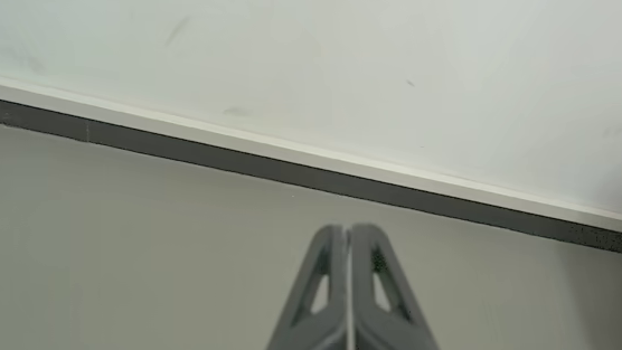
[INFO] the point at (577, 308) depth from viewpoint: 73.3cm
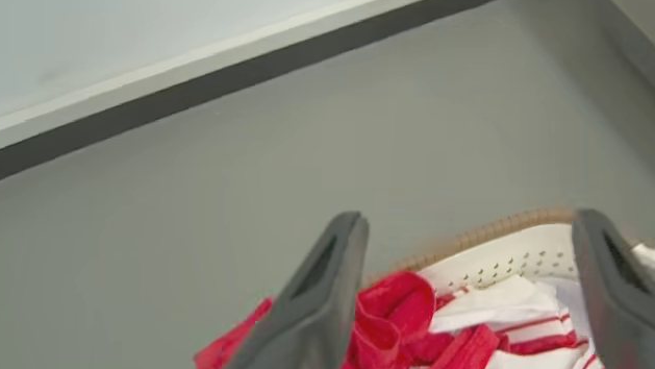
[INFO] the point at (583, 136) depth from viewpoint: 53.4cm
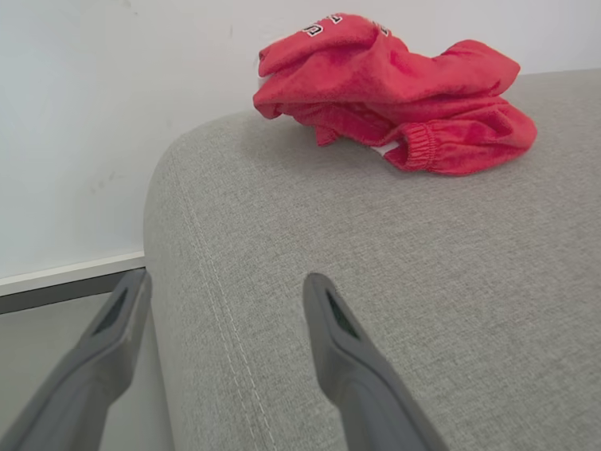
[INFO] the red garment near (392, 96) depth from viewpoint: 23.4cm
